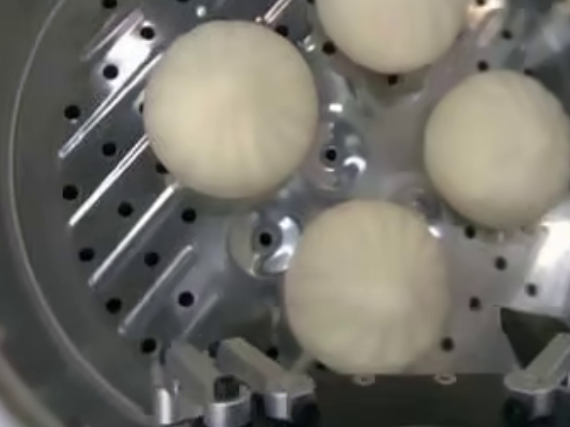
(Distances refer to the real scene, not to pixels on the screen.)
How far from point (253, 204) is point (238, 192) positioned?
22 millimetres

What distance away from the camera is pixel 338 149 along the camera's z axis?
271mm

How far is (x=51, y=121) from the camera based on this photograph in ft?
0.856

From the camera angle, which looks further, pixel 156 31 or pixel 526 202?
pixel 156 31

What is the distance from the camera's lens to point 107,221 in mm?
260

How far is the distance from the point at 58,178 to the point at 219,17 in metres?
0.104

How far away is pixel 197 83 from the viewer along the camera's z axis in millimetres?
230

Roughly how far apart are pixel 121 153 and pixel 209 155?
5.1 cm

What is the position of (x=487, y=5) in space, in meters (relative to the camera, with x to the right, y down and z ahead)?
(0.107, -0.110, 0.281)

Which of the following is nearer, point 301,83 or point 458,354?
point 301,83

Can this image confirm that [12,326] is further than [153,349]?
No

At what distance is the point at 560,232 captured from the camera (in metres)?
0.267

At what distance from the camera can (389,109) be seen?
274 mm

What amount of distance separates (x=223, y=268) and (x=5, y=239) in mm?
86

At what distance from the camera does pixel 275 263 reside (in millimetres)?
263

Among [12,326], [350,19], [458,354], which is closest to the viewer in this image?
[12,326]

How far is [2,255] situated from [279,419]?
0.450ft

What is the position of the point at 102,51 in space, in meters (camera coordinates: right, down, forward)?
(-0.082, -0.074, 0.267)

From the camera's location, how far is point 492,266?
0.272m

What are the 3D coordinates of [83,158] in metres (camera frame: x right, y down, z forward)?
(-0.088, -0.025, 0.262)

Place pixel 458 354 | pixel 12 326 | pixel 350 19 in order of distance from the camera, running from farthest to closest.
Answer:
1. pixel 458 354
2. pixel 350 19
3. pixel 12 326

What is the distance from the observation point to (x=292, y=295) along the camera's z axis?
0.754 feet

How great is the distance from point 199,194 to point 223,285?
0.142 ft
